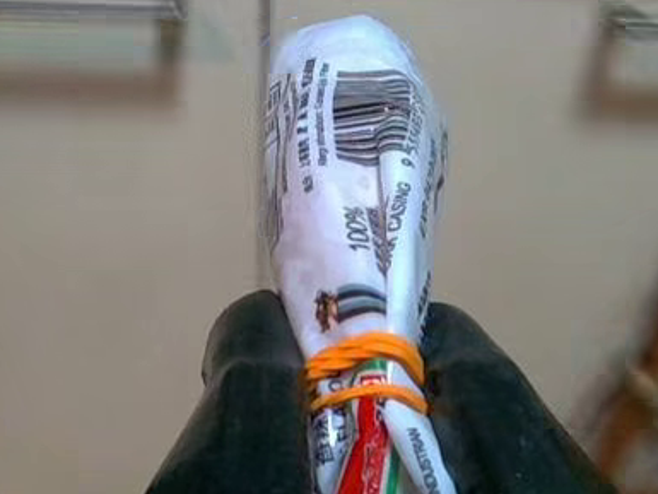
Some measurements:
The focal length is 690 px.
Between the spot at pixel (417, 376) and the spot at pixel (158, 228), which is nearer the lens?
the spot at pixel (417, 376)

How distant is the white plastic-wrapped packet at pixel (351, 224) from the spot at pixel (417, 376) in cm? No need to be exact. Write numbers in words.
two centimetres

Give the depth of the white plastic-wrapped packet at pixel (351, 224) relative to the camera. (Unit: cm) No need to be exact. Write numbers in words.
nine centimetres

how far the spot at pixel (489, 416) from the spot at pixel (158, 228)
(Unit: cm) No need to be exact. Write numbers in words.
forty-one centimetres

